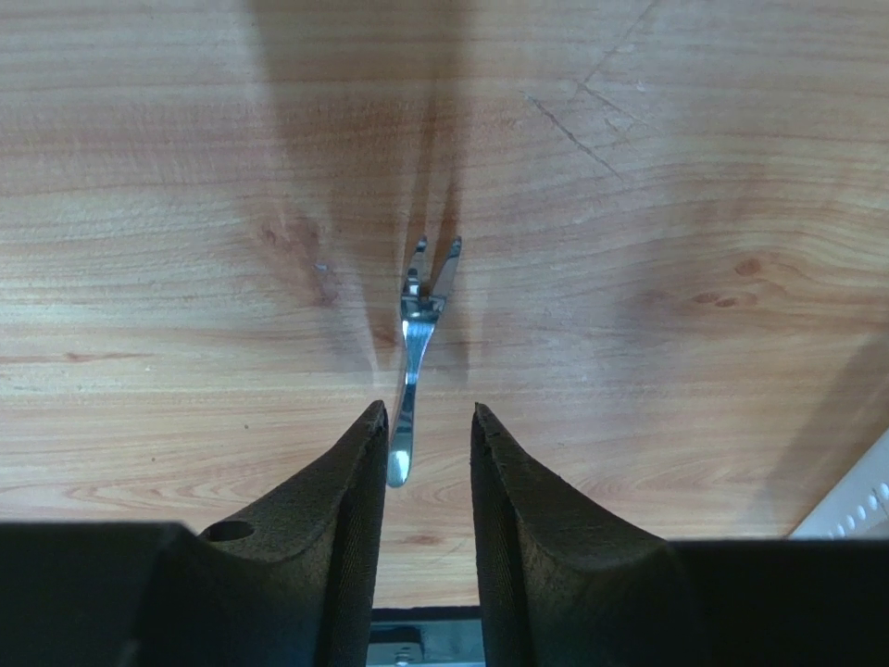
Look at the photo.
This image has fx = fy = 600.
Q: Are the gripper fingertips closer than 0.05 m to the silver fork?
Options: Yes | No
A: Yes
